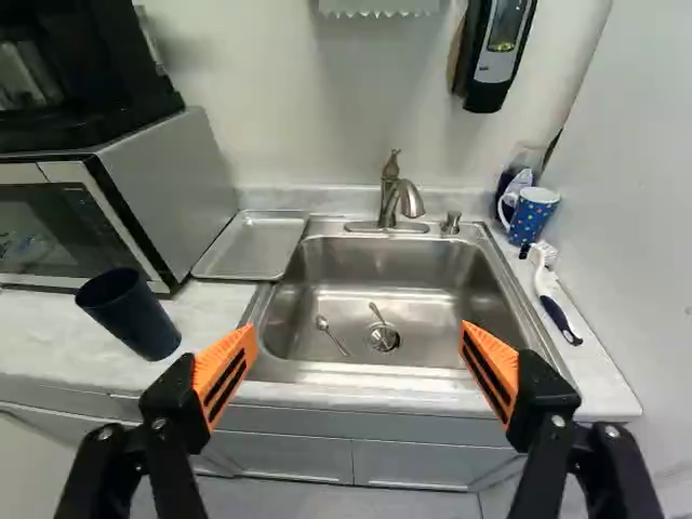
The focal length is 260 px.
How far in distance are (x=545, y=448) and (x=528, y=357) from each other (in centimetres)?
4.6

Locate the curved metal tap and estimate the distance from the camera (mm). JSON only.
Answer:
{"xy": [389, 199], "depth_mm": 686}

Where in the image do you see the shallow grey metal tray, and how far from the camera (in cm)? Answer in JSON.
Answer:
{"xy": [254, 243], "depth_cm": 74.7}

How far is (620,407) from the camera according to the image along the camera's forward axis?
411 mm

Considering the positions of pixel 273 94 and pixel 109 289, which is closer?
pixel 109 289

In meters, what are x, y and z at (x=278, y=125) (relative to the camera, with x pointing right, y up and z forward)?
(-0.220, 0.410, 0.726)

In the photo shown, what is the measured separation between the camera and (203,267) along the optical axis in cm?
65.2

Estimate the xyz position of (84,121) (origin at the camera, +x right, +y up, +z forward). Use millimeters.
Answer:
(-450, 248, 410)

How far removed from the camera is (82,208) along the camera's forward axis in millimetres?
433

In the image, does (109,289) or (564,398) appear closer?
(564,398)

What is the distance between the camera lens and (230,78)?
25.89 inches

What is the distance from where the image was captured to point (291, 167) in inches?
31.53

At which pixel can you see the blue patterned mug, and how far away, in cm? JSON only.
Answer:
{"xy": [530, 220], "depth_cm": 65.9}

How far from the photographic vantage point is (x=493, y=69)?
532 mm

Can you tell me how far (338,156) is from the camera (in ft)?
2.53

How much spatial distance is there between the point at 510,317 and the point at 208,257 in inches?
29.60

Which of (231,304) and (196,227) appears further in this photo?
(196,227)

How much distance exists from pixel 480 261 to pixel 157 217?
781mm

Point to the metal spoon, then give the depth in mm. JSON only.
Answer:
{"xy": [332, 334], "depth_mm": 769}

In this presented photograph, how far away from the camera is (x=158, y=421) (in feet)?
0.34

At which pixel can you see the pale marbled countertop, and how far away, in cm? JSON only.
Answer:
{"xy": [211, 314], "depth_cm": 56.7}

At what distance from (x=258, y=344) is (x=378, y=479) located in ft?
2.29
